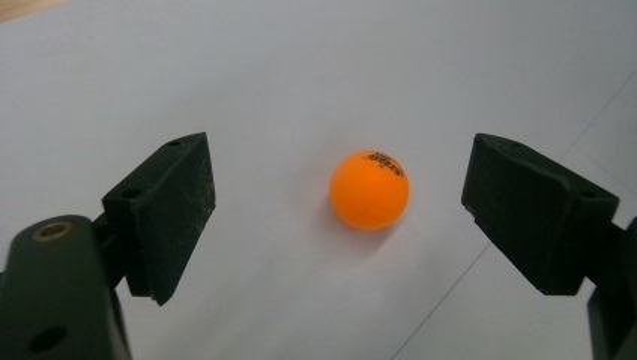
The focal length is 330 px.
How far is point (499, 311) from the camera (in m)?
0.169
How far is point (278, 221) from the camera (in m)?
0.174
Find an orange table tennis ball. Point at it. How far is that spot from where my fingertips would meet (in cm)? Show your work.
Where the fingertips would meet: at (332, 165), depth ≈ 10.8 cm
Orange table tennis ball: at (370, 183), depth ≈ 15.0 cm
Forward = object depth − fingertip depth = 15.0 − 10.8 = 4.2 cm
Right of the fingertips ≈ 1.9 cm
Down from the fingertips ≈ 0.6 cm
Straight-line distance = √(forward² + right² + down²) = √(4.2² + 1.9² + 0.6²) = 4.6 cm
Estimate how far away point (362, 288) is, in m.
0.164
